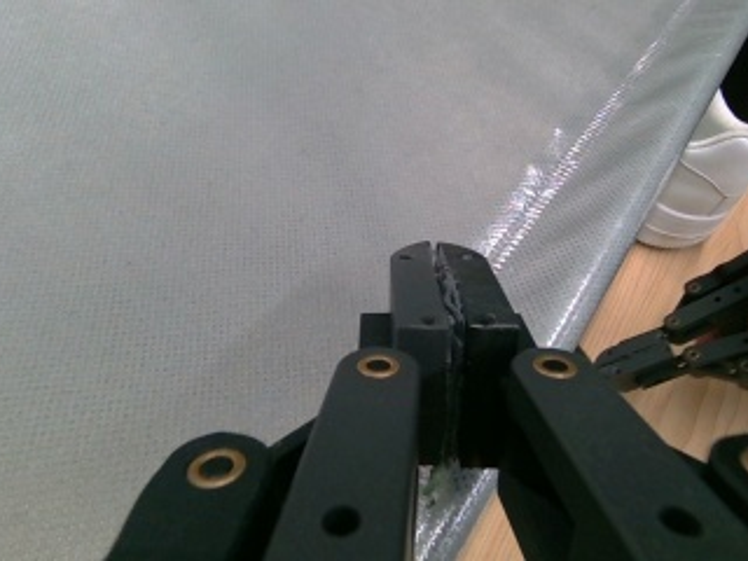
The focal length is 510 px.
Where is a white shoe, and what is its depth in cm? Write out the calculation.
Location: (728, 146)
Edge pixels: (675, 246), (743, 121)
Apparent span = sqrt((743 - 675)^2 + (246 - 121)^2) = 142 px
Actual span: about 9.4 cm
Depth = focal length * actual span / apparent span = 510 * 9.4 / 142 = 33.8 cm
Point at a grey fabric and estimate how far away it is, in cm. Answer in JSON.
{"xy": [82, 295], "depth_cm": 13.3}
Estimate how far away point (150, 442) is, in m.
0.11
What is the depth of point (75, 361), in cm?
12.5
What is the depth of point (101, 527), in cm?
10.6
